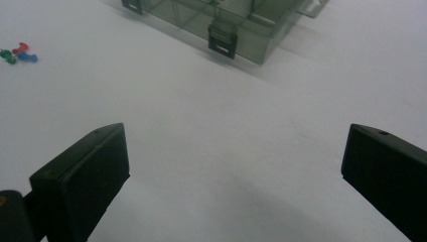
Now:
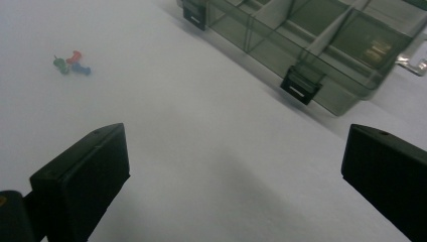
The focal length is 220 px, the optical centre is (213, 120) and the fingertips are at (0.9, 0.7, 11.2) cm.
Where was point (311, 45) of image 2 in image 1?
[223, 3]
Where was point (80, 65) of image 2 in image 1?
[26, 53]
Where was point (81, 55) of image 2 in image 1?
[27, 46]
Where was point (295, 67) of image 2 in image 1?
[212, 24]
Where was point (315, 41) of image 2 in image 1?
[225, 0]
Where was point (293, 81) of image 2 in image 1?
[215, 38]
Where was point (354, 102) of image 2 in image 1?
[266, 45]
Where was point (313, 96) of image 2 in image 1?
[235, 49]
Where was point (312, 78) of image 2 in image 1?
[226, 29]
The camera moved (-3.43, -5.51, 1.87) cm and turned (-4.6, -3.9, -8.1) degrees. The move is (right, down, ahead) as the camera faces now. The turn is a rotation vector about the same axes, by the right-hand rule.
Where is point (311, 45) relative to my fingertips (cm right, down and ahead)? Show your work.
Same point in image 1: (223, 3)
Lens distortion: small
Without the rotation = (223, 3) rotated by (4.6, 3.9, 8.1) degrees = (258, -18)
Disparity in y = -18 − 45 = -63 px
Pixels from centre = -18 − 120 = -138 px
Depth = (focal length × move down − pixels from centre × move ahead) ÷ disparity = (220 × (-5.51) − (-138) × 1.87) ÷ (-63) = (-1212.2 − (-258.06)) ÷ (-63) = -954.14 ÷ (-63) = 15.1 cm
Right of the camera = (x − centre x) × depth ÷ focal length = (311 − 213) × 15.1 ÷ 220 = 6.7 cm
Down from the camera = (y − centre y) × depth ÷ focal length = (45 − 120) × 15.1 ÷ 220 = -5.1 cm
From the fingertips = (right, down, depth) − fingertips = (6.7, -5.1, 15.1) − (0.9, 0.7, 11.2) = (5.8, -5.8, 3.9) cm
Would the fingertips close on that exact spot? no
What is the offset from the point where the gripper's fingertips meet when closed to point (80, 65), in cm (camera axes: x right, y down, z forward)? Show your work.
Same point in image 1: (26, 53)
Lens distortion: small
Without the rotation = (26, 53) rotated by (4.6, 3.9, 8.1) degrees = (57, 13)
Disparity in y = 13 − 65 = -52 px
Pixels from centre = 13 − 120 = -107 px
Depth = (focal length × move down − pixels from centre × move ahead) ÷ disparity = (220 × (-5.51) − (-107) × 1.87) ÷ (-52) = (-1212.2 − (-200.09)) ÷ (-52) = -1012.11 ÷ (-52) = 19.5 cm
Right of the camera ≈ -12.0 cm
Down from the camera ≈ -5.0 cm
From the fingertips = (right, down, depth) − fingertips = (-12.0, -5.0, 19.5) − (0.9, 0.7, 11.2) = (-12.9, -5.7, 8.3) cm
Would the fingertips close on that exact spot? no
